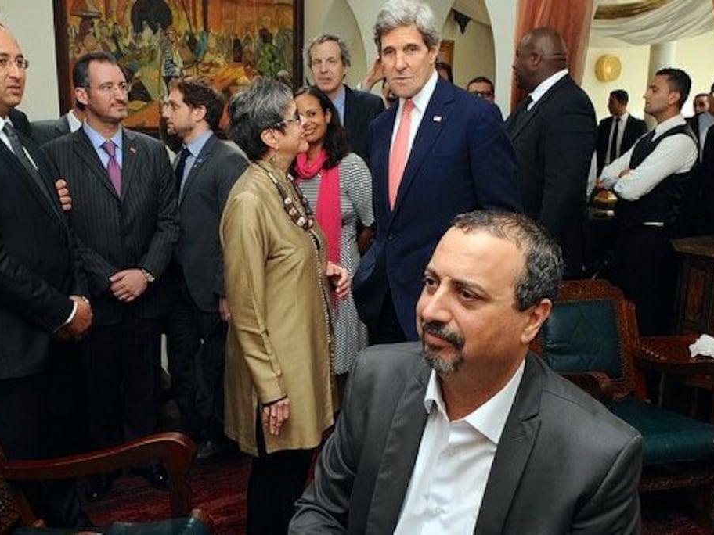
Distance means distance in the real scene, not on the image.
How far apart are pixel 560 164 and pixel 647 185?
1.01 metres

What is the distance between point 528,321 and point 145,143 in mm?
2121

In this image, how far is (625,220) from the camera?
414cm

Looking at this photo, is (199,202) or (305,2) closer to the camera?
(199,202)

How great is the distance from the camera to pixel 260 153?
2273mm

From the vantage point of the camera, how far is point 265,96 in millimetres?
2245

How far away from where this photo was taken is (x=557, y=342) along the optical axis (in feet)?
10.1

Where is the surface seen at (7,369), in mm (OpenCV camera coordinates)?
(-1032, 302, 2271)

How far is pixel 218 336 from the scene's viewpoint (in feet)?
11.2

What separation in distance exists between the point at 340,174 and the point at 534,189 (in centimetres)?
85

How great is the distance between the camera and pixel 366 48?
7879mm

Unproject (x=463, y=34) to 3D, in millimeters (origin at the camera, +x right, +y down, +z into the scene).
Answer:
(1436, -3126, 10142)

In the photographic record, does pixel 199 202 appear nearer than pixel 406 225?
No

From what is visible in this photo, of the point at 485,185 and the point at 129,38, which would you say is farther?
the point at 129,38

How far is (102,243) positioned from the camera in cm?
289

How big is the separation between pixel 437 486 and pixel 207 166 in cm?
214

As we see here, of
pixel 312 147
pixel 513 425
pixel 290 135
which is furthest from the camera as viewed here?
pixel 312 147

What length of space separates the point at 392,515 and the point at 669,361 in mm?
1996

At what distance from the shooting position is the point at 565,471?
52.1 inches

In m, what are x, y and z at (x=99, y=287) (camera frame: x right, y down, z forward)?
(-0.95, 0.07, 2.84)

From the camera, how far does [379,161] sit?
2.53 meters

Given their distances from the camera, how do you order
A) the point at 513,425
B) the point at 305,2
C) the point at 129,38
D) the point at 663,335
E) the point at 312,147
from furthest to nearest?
the point at 305,2 > the point at 129,38 > the point at 663,335 > the point at 312,147 > the point at 513,425

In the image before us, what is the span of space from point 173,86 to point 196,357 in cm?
123
